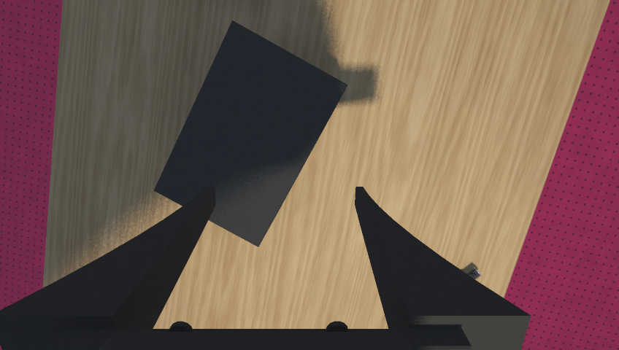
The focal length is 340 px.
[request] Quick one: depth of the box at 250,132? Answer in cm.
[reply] approx. 26.0 cm
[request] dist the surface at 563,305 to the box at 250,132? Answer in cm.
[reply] approx. 143.6 cm
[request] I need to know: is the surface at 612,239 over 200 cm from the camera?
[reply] nope
